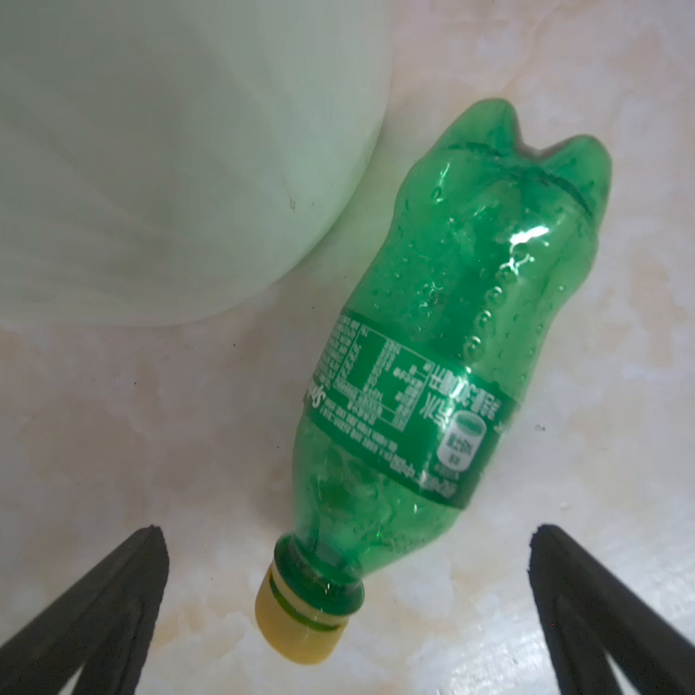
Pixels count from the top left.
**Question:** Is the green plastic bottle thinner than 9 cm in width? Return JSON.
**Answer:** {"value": true}

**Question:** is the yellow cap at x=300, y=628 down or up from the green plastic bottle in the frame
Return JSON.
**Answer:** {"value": "down"}

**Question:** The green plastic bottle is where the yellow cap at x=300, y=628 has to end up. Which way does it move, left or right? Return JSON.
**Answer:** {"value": "right"}

